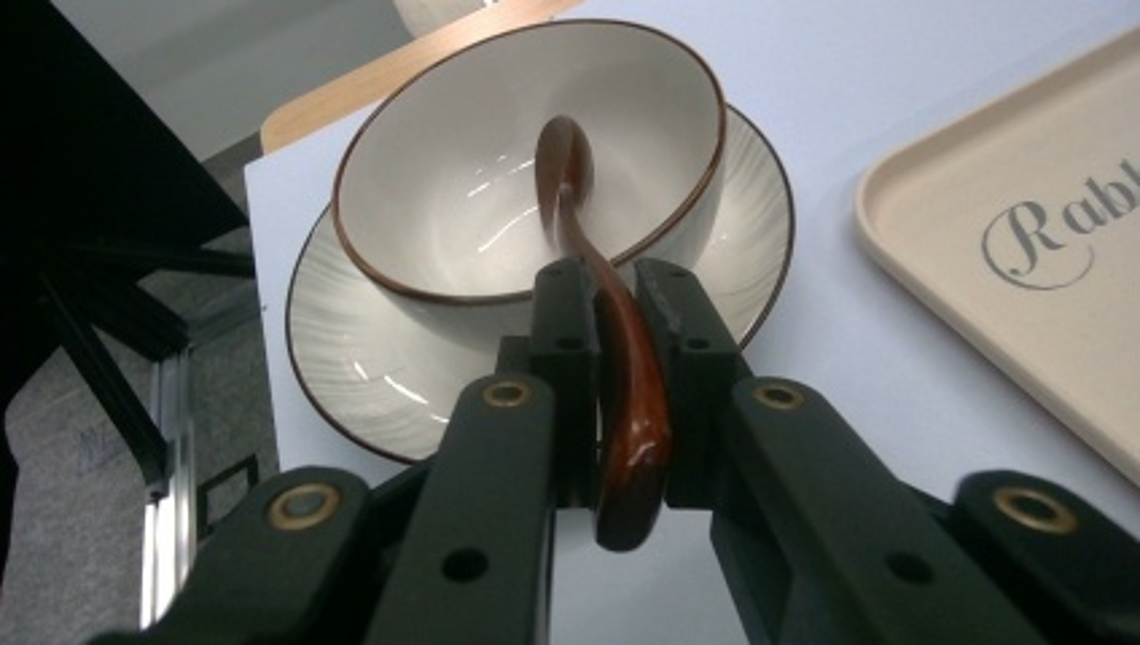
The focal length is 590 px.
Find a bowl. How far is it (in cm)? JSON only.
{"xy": [436, 224], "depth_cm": 20.4}
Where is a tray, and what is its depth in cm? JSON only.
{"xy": [998, 208], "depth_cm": 19.7}
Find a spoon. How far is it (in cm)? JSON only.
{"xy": [635, 415], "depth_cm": 8.4}
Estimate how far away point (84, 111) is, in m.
0.939
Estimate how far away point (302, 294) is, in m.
0.216
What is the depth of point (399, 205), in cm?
19.2
